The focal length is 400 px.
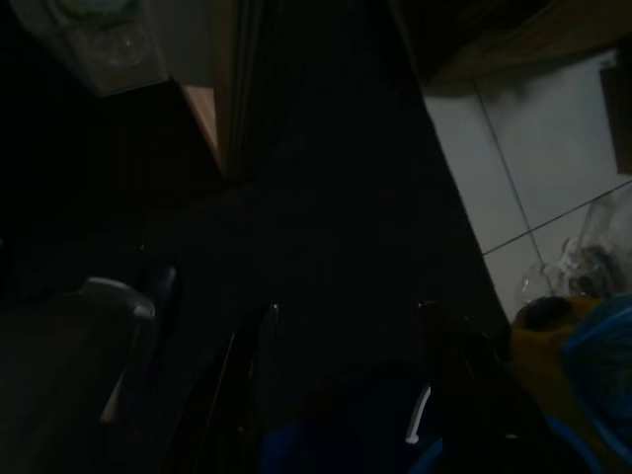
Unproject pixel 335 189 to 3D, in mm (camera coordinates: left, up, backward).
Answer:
(-32, 70, -646)

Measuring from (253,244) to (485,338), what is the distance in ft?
1.760

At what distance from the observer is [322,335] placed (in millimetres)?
628

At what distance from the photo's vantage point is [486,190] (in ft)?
2.362

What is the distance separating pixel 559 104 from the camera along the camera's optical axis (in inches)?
30.38

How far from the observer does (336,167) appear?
2.125 feet

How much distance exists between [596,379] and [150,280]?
0.557 meters

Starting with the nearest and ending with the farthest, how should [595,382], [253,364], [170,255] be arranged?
1. [253,364]
2. [595,382]
3. [170,255]

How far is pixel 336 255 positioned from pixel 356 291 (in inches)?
2.72

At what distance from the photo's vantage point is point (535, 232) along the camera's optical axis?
73.2 cm

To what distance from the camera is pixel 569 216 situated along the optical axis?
748 mm

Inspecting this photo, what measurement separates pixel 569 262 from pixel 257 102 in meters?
0.735

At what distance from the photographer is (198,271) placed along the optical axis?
1.928ft

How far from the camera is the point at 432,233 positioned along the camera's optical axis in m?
0.690

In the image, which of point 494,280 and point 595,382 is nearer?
point 595,382

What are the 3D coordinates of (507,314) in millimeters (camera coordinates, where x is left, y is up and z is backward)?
(-343, -146, -707)

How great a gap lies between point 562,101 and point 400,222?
0.428m

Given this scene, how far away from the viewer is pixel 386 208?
67.1 cm

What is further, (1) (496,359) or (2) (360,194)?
(2) (360,194)

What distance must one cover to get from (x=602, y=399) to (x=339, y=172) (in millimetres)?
444

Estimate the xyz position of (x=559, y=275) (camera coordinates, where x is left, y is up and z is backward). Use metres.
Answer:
(-0.450, -0.078, -0.729)

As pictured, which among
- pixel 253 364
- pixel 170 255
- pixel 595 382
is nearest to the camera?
pixel 253 364
